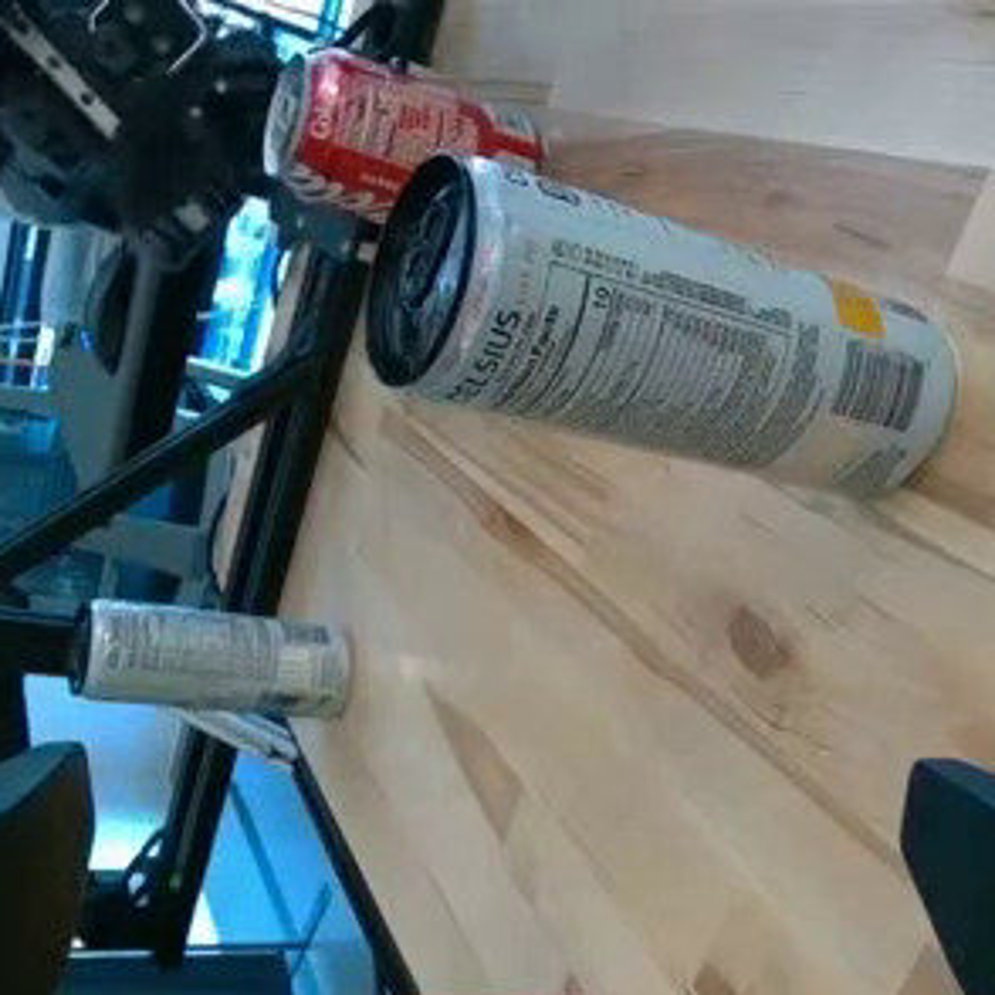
Query: width of the grey can located at 164,658? Roughly is fine.
Result: Around 56 millimeters
Query: I'm curious how long the pale can located at 570,316 is. Roughly is fine.
Result: Around 164 millimeters
Query: Wider than 83 millimeters? I mean the pale can located at 570,316.
Result: No
Query: How far from the camera would you say the grey can located at 164,658 is? Roughly is fine.
Result: Around 632 millimeters
